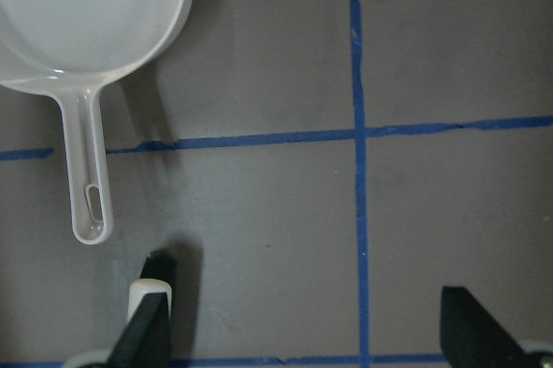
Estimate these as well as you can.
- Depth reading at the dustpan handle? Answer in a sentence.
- It's about 37 centimeters away.
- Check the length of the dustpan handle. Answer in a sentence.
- It comes to about 13 centimeters.
